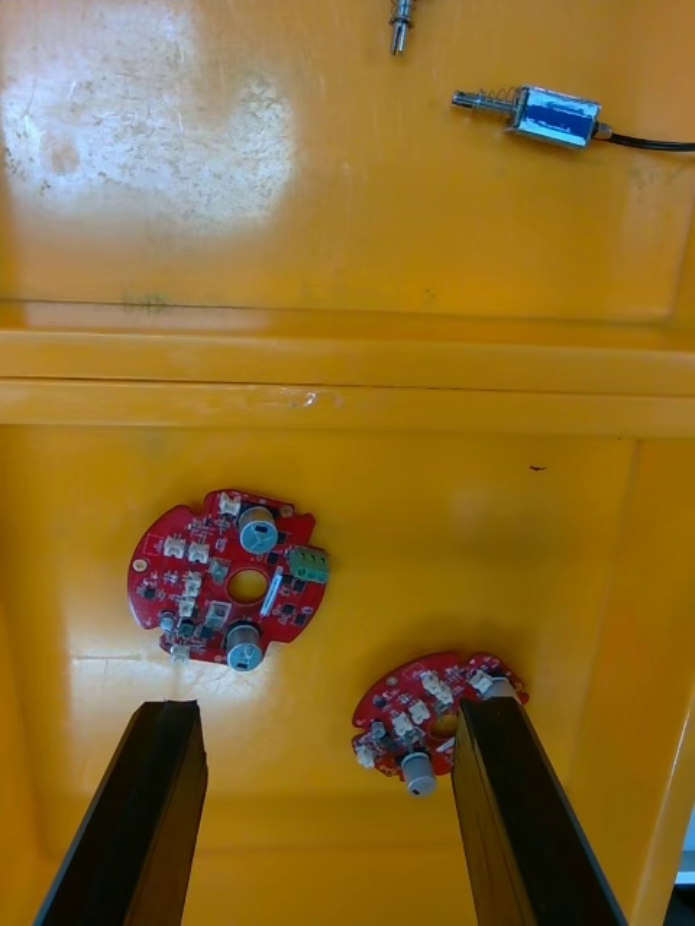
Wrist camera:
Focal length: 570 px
Q: To pick up the metal cylinder at 242,647, how wide is it across? Roughly is fine. Use a full sentence.
A: A gripper closing on the metal cylinder at 242,647 needs an opening of about 15 millimeters.
Q: how far the circuit board at 184,573 from the metal cylinder at 242,647
Roughly is fine. Use a full sentence.
A: In the real scene, the circuit board at 184,573 and the metal cylinder at 242,647 are separated by 44 millimeters, point to point.
